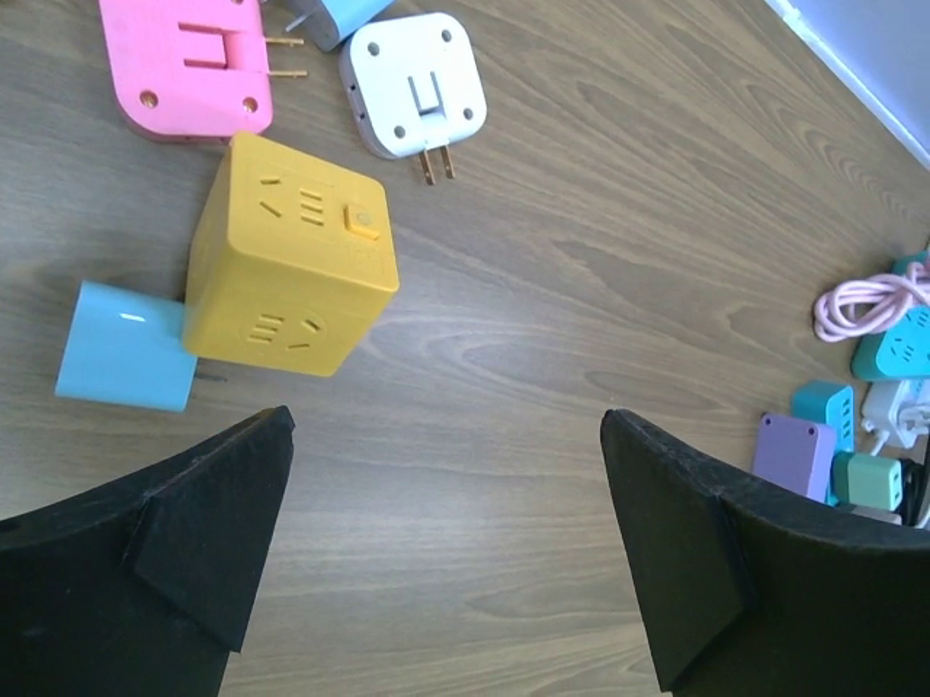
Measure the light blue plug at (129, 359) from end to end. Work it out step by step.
Real span ≈ 4.0 cm
Opposite edges: (119, 404), (144, 295)
Apparent span = √((144 - 119)² + (404 - 295)²) = 112 px
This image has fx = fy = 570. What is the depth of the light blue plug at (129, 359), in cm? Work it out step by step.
Depth = focal length · real span / apparent span = 570 · 4.0 / 112 = 20.4 cm
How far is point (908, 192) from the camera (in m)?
0.598
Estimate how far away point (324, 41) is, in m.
0.242
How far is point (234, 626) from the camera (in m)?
0.116
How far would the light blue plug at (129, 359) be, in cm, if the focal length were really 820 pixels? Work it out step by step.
Depth = focal length · real span / apparent span = 820 · 4.0 / 112 = 29.3 cm
